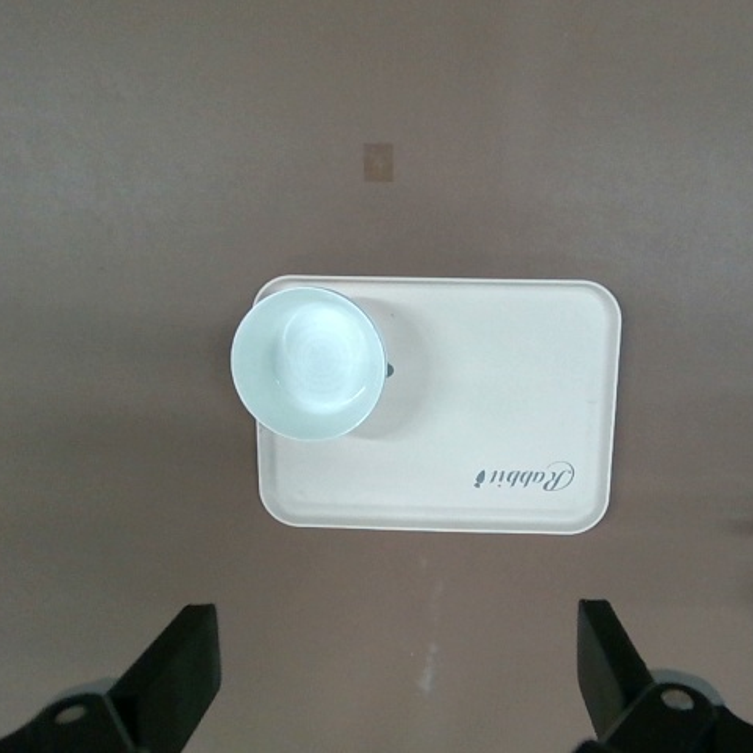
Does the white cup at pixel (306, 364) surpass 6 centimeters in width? yep
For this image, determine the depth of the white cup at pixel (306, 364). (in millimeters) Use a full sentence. The range from the camera to the white cup at pixel (306, 364) is 505 millimeters.
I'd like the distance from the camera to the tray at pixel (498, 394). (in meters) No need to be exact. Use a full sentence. The tray at pixel (498, 394) is at a depth of 0.52 meters.
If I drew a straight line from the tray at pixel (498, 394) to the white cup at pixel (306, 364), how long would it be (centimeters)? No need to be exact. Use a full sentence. The segment joining the tray at pixel (498, 394) and the white cup at pixel (306, 364) has a length of 16 centimeters.
